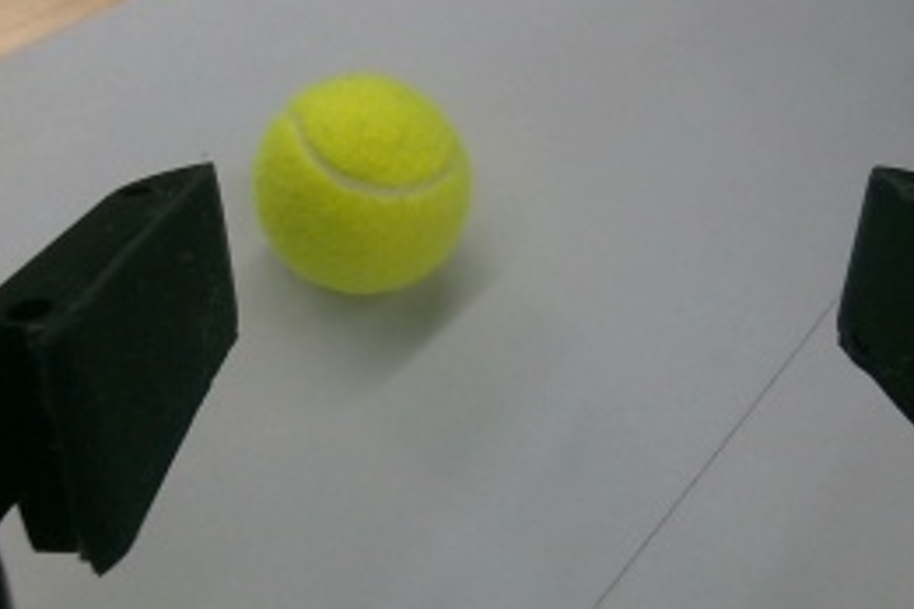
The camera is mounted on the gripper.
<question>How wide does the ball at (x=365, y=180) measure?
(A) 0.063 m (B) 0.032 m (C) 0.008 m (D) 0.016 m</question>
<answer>(A) 0.063 m</answer>
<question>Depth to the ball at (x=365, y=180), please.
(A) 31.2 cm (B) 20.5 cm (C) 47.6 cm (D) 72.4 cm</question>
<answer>(B) 20.5 cm</answer>
